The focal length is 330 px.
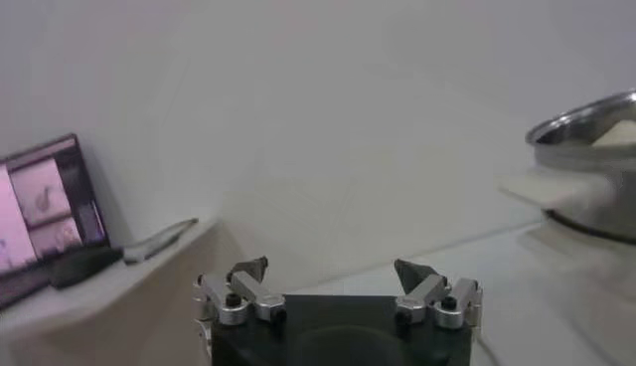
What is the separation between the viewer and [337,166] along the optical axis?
0.632 metres

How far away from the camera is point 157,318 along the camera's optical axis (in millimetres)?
745

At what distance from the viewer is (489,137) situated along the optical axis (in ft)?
1.937

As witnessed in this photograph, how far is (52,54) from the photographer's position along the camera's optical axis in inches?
25.96

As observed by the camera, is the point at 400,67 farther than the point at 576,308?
Yes

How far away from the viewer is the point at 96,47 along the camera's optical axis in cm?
64.6

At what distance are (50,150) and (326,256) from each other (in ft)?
2.021

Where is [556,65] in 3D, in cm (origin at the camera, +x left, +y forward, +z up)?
(-41.0, 55.8, 20.5)

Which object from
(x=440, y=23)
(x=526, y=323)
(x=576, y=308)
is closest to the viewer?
(x=576, y=308)

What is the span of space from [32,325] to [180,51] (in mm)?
495

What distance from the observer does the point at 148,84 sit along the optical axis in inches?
25.51

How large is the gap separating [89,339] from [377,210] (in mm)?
755

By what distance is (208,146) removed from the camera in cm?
65.6

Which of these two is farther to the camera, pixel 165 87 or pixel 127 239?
pixel 127 239

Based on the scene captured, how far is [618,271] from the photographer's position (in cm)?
24.6

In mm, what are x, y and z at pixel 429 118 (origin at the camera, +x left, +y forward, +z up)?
(-202, 598, 120)

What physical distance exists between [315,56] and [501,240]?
0.474 m

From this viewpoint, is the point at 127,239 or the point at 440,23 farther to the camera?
the point at 127,239

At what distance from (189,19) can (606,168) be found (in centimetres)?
66.6

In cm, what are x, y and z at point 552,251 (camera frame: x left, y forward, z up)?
(-20.2, 28.2, -5.8)

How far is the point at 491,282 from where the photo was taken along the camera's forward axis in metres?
0.479

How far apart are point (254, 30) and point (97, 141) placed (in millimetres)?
405

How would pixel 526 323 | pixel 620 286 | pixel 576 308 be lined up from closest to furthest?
pixel 620 286, pixel 576 308, pixel 526 323
